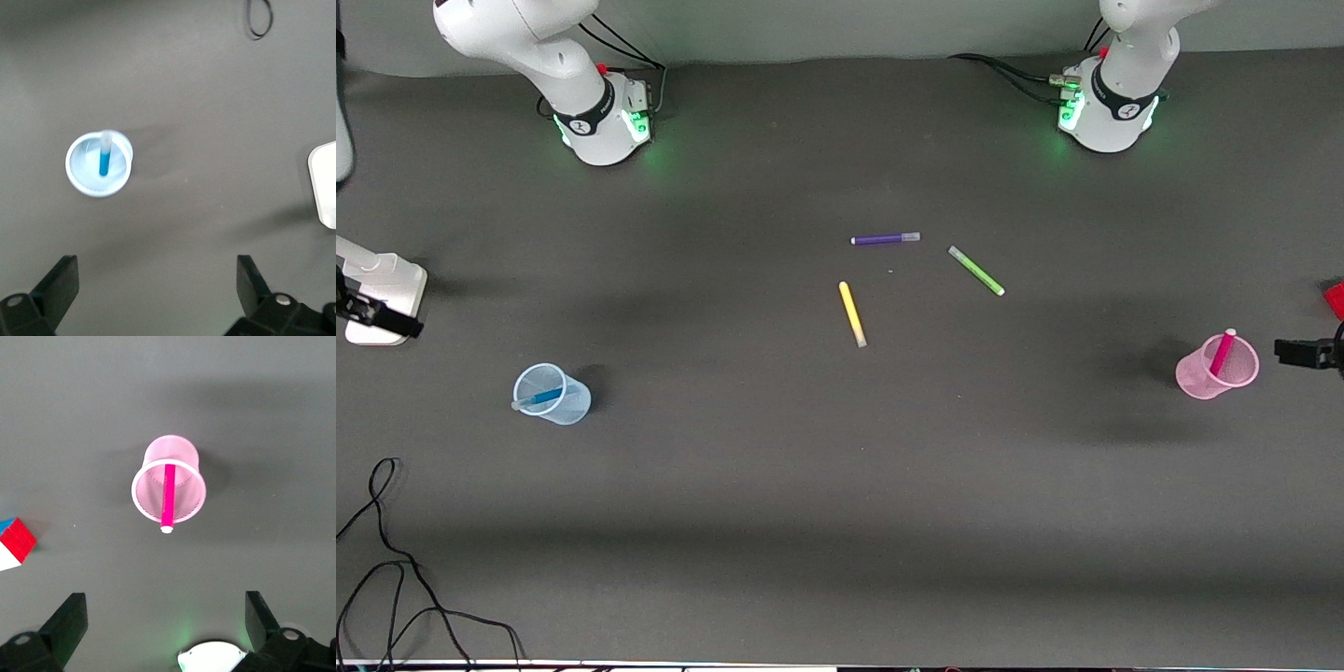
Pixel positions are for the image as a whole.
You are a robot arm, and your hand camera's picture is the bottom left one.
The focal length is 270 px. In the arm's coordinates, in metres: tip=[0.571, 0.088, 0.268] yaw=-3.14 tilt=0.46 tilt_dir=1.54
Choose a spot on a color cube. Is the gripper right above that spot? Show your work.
Color cube: pixel (2, 544)
Going straight down, the gripper lands at: (179, 450)
Error right in the image ≈ -0.282 m
Error up in the image ≈ -0.131 m
Image right, in the arm's axes = (cos(yaw), sin(yaw)) = (cos(-3.14), sin(-3.14)) = (-1.000, -0.002)
Image up, in the arm's axes = (-sin(yaw), cos(yaw)) = (0.002, -1.000)
Move = error right × image right + error up × image up = -0.282 × (-1.000, -0.002) + (-0.131) × (0.002, -1.000) = (0.282, 0.132) m
Target = tip + move = (0.571, 0.088) + (0.282, 0.132) = (0.853, 0.220) m
Length of the move = √(0.282² + 0.132²) = 0.311 m
Lined up (within 0.02 m)? 0.311 ≥ 0.02, so no
